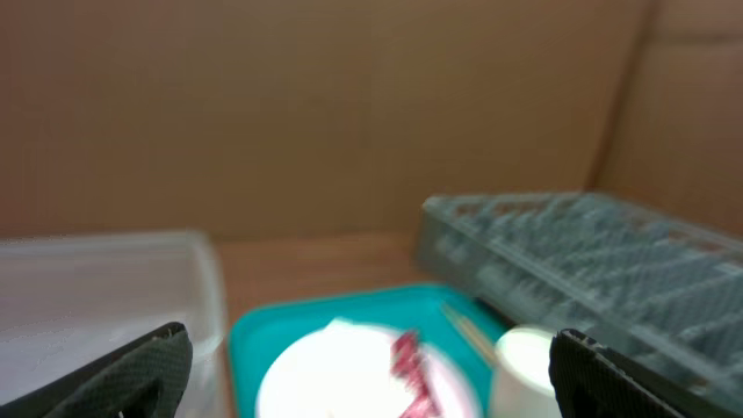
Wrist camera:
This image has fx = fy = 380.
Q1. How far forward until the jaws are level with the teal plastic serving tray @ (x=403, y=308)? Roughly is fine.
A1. 0.32 metres

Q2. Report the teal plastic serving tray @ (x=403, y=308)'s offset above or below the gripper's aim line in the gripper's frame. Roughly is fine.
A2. down 0.26 metres

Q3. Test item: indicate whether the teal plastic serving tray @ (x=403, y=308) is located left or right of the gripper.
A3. right

